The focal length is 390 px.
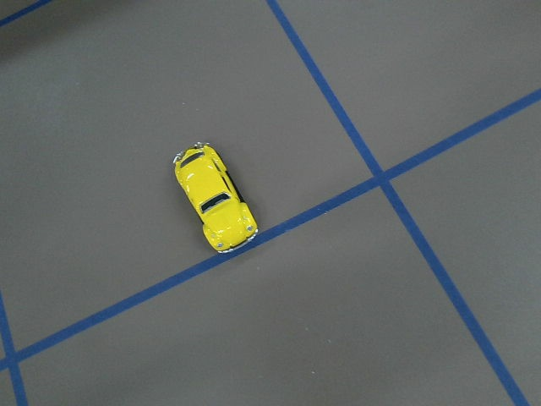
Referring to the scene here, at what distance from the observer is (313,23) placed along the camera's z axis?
1.405 ft

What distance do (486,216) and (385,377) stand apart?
16.6 cm

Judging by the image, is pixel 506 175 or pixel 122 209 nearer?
pixel 506 175

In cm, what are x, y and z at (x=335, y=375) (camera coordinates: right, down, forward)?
(5.4, 14.7, 32.9)

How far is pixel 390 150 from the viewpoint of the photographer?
1.236 feet

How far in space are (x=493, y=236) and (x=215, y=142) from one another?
0.276 metres

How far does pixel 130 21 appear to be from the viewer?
0.463 meters

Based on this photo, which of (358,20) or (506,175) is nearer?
(506,175)

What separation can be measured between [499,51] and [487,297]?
24.4 centimetres

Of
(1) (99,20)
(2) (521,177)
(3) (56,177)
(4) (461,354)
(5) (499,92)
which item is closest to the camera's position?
(4) (461,354)

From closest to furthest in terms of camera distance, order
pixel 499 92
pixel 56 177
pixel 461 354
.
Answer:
pixel 461 354 → pixel 499 92 → pixel 56 177

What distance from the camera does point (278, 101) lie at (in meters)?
0.407

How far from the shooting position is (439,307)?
0.333 m

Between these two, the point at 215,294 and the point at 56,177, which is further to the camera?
the point at 56,177

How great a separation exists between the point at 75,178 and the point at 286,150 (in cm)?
22.7

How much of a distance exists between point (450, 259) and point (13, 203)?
443 millimetres

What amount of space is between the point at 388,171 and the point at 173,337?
25.3 centimetres

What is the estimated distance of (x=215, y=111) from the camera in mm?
414

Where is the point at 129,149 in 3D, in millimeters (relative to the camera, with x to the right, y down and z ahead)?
(-150, -56, 416)

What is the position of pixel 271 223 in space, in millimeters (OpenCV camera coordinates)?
(1, 21, 373)

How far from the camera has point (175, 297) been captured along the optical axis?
0.366 meters

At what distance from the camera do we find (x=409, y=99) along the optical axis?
1.275 ft

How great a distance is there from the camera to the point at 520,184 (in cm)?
35.1
